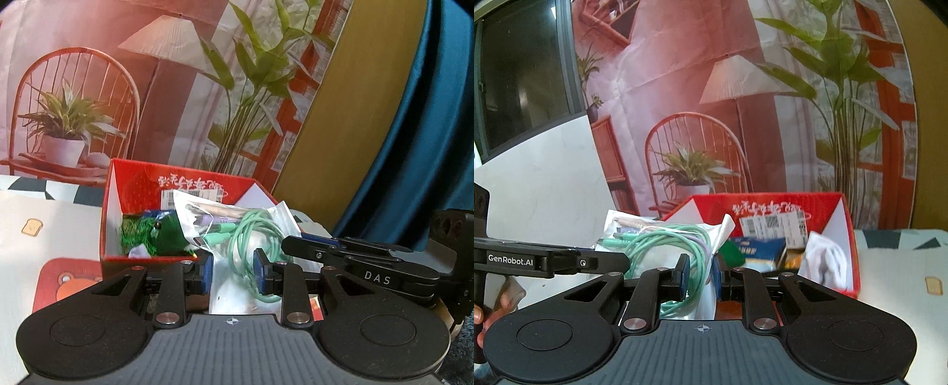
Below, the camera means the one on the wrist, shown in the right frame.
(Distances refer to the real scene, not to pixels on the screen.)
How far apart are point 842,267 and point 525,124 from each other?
1.65 meters

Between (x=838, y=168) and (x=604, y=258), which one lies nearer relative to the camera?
(x=604, y=258)

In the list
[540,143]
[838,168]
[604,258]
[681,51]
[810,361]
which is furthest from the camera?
[540,143]

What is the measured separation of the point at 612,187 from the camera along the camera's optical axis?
1.05 metres

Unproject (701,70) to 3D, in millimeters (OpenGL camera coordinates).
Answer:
(2, 404, -576)

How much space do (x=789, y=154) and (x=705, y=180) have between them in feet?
0.99

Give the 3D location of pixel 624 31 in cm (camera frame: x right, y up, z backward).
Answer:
(-29.2, 67.8, -62.3)

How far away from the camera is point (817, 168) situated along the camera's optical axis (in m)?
0.53

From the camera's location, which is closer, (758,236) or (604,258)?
(604,258)

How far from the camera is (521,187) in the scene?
996mm

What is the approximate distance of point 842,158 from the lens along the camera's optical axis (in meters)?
0.48

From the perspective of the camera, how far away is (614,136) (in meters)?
0.89

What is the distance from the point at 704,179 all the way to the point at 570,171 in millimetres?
860

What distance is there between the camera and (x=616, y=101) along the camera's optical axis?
80.2 centimetres

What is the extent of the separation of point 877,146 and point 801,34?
1.109 ft

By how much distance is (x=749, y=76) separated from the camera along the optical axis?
20.30 inches

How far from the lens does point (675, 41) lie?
22.09 inches

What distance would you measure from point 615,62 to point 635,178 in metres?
0.52

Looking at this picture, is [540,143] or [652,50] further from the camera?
[540,143]

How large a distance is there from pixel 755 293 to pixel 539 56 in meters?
1.80

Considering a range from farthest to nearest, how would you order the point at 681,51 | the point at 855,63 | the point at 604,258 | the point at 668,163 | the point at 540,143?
the point at 540,143
the point at 668,163
the point at 681,51
the point at 855,63
the point at 604,258

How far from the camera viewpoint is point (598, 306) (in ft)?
0.20

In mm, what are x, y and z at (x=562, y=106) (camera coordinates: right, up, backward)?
(-903, 649, -1141)
